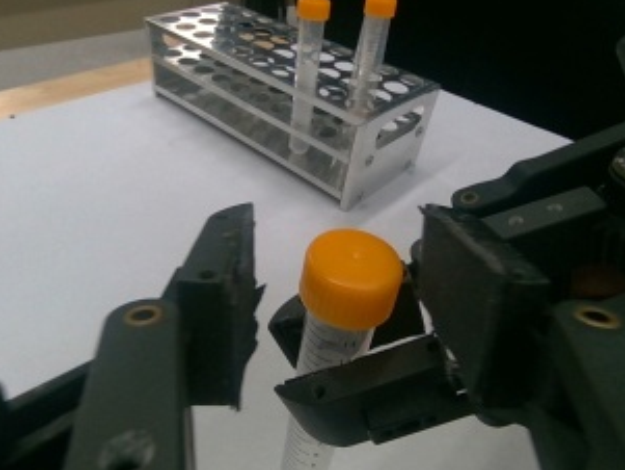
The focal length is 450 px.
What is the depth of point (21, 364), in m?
0.22
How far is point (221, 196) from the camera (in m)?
0.33
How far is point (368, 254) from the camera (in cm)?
9.8
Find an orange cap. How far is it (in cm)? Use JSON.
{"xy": [351, 273], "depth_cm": 9.3}
